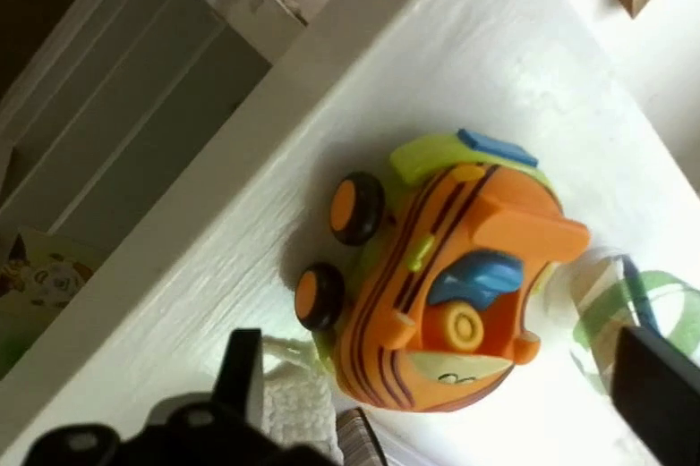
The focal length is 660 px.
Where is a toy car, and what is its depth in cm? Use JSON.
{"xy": [464, 233], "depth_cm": 23.6}
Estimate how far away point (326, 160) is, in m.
0.261
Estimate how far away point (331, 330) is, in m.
0.280
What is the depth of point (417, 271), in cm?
24.5
